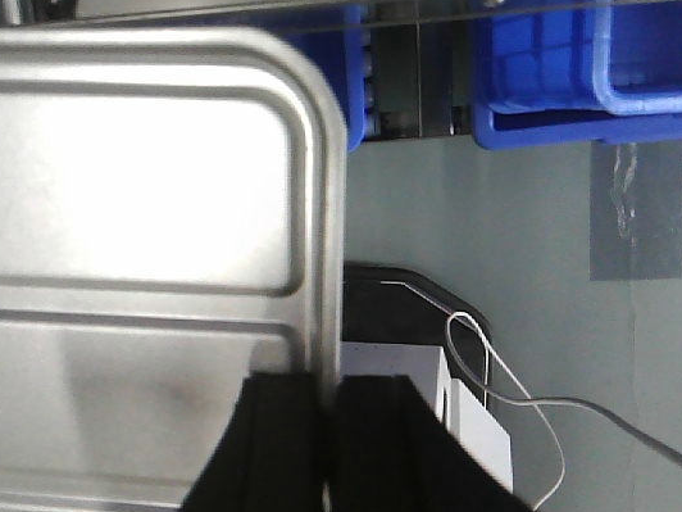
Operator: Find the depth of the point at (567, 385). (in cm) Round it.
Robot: 110 cm.
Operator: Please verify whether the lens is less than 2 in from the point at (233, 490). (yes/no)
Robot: No.
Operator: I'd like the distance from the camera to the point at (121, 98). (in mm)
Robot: 127 mm.
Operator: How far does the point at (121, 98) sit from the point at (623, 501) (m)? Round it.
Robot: 1.26 m.
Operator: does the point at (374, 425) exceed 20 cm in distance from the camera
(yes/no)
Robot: No.
